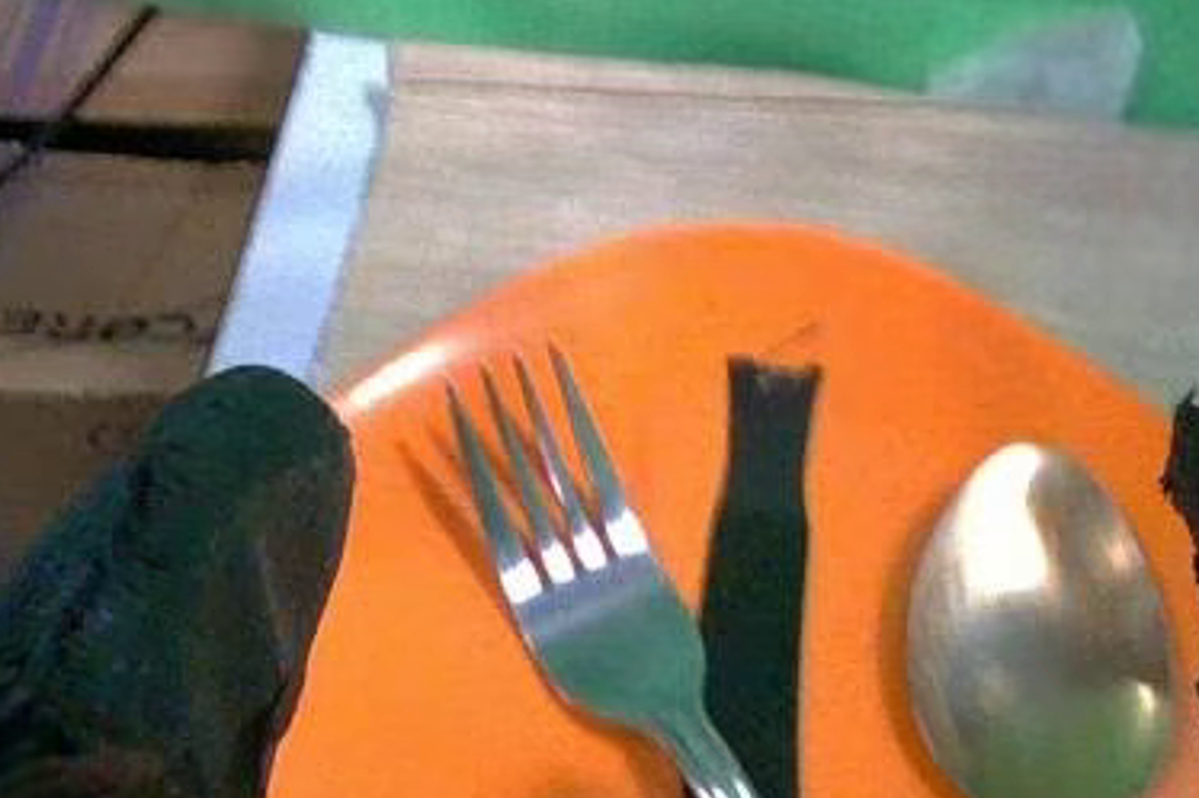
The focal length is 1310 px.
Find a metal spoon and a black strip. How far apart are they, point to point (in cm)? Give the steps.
Metal spoon: pixel (1037, 642), depth ≈ 19.9 cm
Black strip: pixel (751, 616), depth ≈ 21.2 cm
Difference in the image plane ≈ 4.3 cm
Depth difference = 21.2 - 19.9 = 1.3 cm
Distance = √(difference in the image plane² + depth difference²) = √(4.3² + 1.3²) = 4.5 cm
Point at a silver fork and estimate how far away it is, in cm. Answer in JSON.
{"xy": [601, 616], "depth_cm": 20.5}
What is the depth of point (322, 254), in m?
0.267
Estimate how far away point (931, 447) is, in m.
0.232
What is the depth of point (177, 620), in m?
0.069
